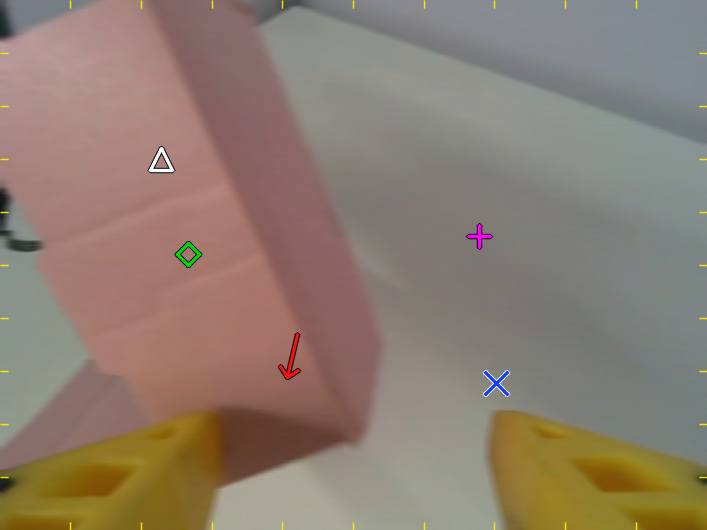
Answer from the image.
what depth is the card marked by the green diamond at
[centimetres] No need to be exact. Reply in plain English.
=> 9 cm.
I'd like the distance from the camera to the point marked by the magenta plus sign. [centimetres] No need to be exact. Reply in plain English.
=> Maybe 38 cm.
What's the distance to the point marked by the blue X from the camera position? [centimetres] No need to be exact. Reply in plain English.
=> About 30 cm.
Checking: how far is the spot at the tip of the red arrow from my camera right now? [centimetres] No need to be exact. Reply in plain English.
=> Maybe 9 cm.
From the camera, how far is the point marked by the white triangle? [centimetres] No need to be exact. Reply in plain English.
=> Depth: 8 cm.
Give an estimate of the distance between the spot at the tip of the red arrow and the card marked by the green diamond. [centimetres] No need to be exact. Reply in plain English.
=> 3 cm or so.
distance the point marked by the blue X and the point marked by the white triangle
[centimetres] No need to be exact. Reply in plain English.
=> Around 28 cm, point to point.
